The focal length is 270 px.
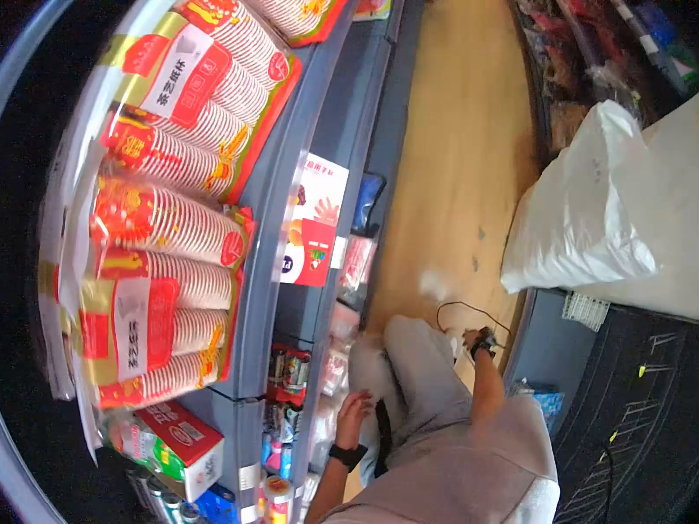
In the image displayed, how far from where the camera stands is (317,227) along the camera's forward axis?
0.551 m

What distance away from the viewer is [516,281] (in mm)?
893

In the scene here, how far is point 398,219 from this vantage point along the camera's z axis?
3.558 ft

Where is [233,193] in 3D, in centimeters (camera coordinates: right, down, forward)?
(-13.4, -8.0, 28.4)

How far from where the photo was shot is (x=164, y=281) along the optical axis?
0.177 metres

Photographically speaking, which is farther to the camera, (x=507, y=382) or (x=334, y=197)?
(x=507, y=382)

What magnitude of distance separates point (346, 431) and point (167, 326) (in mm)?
394

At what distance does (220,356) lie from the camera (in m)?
0.268

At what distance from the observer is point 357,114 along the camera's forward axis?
607 millimetres

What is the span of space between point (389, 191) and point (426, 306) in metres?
0.479

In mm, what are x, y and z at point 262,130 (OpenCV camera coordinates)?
(-101, -156, 276)

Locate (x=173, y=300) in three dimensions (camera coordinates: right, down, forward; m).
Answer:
(-0.147, 0.030, 0.188)

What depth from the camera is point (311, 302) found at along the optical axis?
60.4 cm

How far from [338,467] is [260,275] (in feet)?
1.250

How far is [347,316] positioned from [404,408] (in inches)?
17.33

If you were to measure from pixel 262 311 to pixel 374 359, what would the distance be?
47.7 centimetres

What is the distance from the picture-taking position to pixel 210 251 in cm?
22.1

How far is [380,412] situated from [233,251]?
519mm

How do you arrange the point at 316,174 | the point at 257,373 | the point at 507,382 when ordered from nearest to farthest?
the point at 257,373
the point at 316,174
the point at 507,382

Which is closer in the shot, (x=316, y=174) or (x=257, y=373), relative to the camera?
(x=257, y=373)

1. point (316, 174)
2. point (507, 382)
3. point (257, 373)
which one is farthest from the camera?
point (507, 382)

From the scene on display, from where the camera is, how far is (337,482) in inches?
14.55
